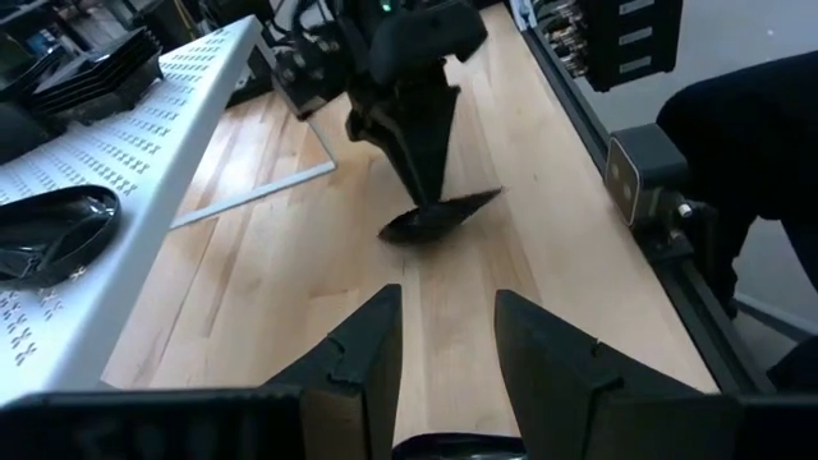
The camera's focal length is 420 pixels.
the glossy black teardrop plate seen at 60,222 lateral offset from jaws (centimeters) = left by 16
gripper tip distance to the white perforated board seen at 132,153 (centimeters) = 20
gripper approach distance the glossy black teardrop plate seen at 60,222 (centimeters) = 7
